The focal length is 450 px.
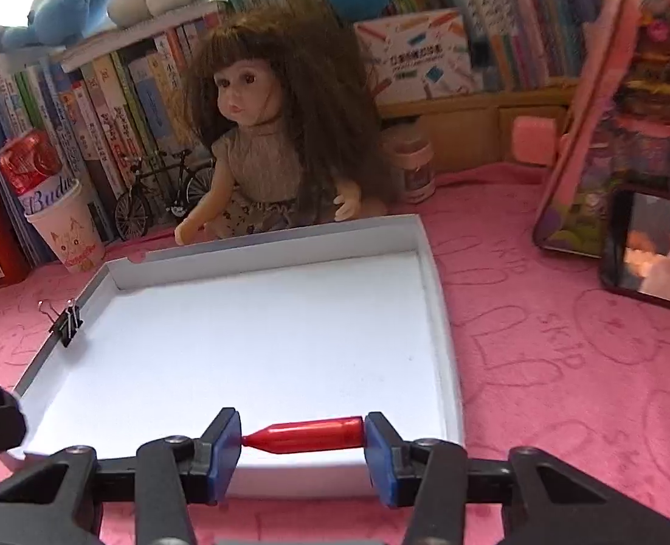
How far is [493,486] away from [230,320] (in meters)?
0.29

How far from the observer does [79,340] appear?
0.35 meters

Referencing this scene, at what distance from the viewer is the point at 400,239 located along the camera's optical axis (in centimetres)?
37.9

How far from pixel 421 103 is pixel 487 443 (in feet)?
1.19

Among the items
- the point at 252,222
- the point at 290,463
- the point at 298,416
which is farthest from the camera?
the point at 252,222

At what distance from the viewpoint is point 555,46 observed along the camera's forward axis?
0.45 metres

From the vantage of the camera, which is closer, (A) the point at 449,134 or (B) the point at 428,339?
(B) the point at 428,339

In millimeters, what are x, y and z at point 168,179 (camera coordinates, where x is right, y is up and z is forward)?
(-202, 116, 522)

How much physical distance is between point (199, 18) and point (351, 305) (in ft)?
1.17

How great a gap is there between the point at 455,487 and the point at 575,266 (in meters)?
0.32

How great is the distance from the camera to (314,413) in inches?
10.24

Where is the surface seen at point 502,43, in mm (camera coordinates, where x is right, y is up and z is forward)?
(189, 257, 437)

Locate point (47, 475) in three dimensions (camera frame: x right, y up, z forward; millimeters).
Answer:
(-56, -39, 69)

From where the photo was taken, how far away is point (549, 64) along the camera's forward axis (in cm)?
46.3

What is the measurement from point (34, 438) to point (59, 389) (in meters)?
0.05

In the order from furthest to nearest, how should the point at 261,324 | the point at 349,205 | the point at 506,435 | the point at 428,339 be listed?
the point at 349,205 → the point at 261,324 → the point at 428,339 → the point at 506,435

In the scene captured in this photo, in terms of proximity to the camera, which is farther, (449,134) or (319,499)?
(449,134)

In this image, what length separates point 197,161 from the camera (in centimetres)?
51.3

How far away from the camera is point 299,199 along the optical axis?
1.405ft

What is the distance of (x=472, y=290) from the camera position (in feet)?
1.09

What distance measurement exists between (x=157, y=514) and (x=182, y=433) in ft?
0.72

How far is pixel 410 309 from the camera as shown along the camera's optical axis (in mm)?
322
